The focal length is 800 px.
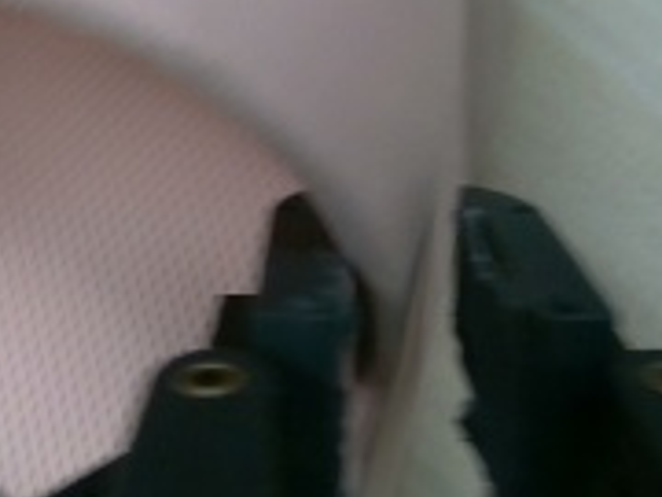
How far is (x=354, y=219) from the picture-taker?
0.093 m

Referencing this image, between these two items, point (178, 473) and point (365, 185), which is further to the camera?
point (365, 185)

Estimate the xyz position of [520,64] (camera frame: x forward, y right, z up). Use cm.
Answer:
(14.5, 3.5, 3.4)

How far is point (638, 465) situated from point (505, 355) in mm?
17

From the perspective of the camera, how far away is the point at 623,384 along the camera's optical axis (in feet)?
0.230

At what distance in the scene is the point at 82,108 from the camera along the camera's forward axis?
13.5cm

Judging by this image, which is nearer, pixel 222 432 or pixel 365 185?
pixel 222 432

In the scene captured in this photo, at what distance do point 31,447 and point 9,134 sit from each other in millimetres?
52

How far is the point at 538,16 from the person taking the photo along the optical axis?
146 millimetres

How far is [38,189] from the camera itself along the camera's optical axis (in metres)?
0.135

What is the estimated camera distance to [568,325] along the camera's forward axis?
73 millimetres

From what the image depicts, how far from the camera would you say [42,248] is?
0.133m

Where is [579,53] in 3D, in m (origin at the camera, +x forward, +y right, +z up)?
(0.146, 0.046, 0.036)

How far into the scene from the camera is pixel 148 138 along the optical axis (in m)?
0.136

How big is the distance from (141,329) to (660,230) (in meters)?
0.092

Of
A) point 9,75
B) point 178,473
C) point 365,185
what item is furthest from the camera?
point 9,75

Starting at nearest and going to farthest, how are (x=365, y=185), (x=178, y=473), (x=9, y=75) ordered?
(x=178, y=473) < (x=365, y=185) < (x=9, y=75)

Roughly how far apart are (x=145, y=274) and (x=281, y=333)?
6.2cm

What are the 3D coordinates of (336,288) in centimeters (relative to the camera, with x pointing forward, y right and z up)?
(8.2, 0.1, -0.4)

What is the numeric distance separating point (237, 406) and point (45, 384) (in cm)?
7.0

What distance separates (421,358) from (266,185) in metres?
0.038

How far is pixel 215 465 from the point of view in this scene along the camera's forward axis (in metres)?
0.062
